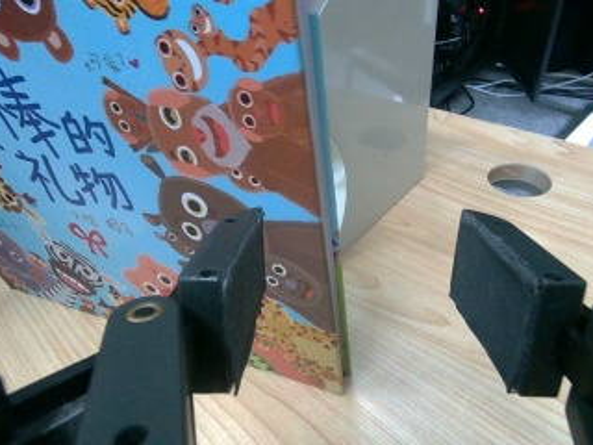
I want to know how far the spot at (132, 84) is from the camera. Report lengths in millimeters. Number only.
141
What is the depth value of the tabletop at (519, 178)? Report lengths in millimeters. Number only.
343
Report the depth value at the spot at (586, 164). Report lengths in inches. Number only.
13.0
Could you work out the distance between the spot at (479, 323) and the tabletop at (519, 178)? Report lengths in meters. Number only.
0.305
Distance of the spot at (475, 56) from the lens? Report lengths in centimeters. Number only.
176.8
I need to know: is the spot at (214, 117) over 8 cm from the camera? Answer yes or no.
Yes
